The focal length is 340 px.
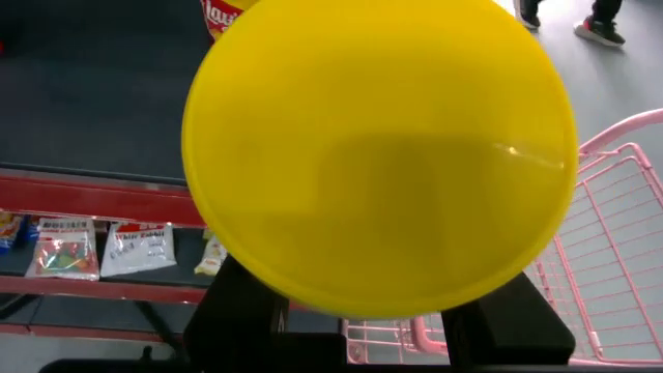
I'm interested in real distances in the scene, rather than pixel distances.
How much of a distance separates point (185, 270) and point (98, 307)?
545mm

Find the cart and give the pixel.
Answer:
[622,133]

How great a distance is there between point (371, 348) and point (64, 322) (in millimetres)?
887

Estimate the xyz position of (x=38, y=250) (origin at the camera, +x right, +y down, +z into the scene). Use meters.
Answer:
(-0.549, 0.121, 0.657)

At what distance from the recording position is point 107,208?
31.4 cm

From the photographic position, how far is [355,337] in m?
1.025

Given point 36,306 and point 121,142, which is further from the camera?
point 36,306

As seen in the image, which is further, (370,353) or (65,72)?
(370,353)

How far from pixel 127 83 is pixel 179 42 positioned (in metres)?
0.083

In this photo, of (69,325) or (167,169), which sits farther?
(69,325)

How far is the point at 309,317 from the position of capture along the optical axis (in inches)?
39.05

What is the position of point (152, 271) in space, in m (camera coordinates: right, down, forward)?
(-0.340, 0.167, 0.671)

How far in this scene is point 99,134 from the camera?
0.331 m

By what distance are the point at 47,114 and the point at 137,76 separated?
0.300 feet

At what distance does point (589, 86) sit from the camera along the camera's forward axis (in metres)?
2.022

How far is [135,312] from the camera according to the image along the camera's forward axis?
101.1cm

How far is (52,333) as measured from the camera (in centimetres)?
100.4

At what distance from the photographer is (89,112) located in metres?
0.343
